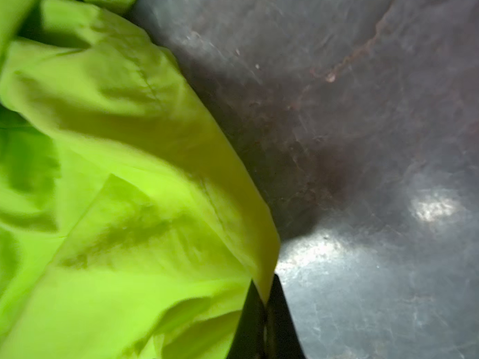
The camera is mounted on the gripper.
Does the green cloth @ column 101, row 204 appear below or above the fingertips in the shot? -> above
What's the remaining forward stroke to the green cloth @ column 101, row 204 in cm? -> 5.2 cm
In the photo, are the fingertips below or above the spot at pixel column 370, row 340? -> above
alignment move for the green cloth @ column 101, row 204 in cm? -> 9.4 cm left; 0.2 cm up
